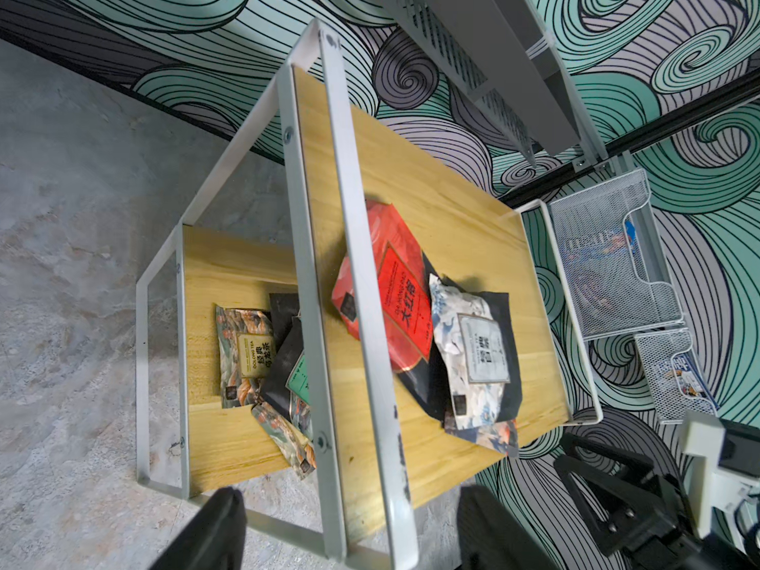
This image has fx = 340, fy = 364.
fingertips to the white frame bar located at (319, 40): 165 mm.
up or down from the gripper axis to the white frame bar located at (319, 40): Up.
